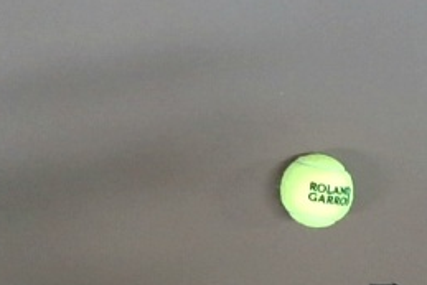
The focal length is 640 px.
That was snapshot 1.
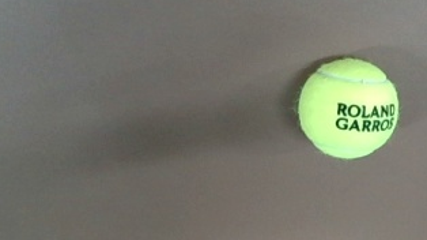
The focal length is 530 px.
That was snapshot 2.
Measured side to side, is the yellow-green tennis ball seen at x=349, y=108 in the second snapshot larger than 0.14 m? no
